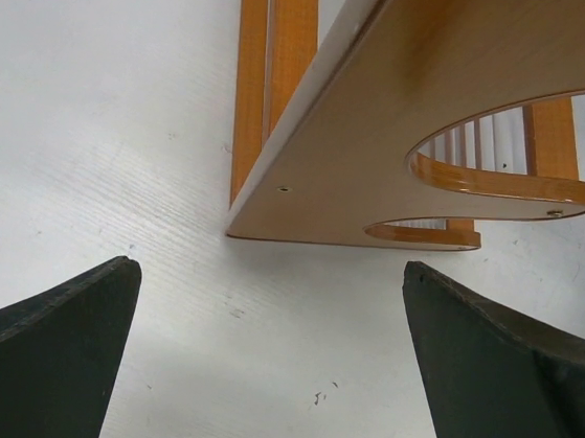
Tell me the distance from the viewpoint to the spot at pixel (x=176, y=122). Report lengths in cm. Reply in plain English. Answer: The z-distance from the camera to the spot at pixel (x=176, y=122) is 33.2 cm.
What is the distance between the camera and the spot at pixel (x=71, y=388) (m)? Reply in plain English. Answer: Seen from the camera, the spot at pixel (x=71, y=388) lies at a depth of 0.104 m.
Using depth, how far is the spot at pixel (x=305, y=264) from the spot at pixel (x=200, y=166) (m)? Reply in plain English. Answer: A string stretched from the spot at pixel (x=305, y=264) to the spot at pixel (x=200, y=166) would measure 0.106 m.
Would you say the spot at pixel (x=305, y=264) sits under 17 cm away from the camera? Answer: No.
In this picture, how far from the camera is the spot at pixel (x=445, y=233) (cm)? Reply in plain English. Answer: The range from the camera to the spot at pixel (x=445, y=233) is 33.1 cm.
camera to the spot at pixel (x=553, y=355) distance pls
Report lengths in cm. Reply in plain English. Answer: Measured from the camera, the spot at pixel (x=553, y=355) is 7.2 cm away.
